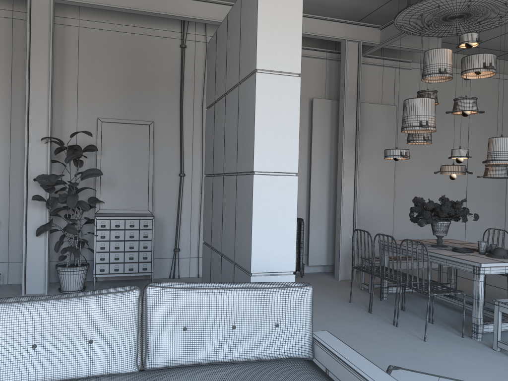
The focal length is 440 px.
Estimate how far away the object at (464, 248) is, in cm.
535.8
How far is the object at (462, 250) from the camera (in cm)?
512.6
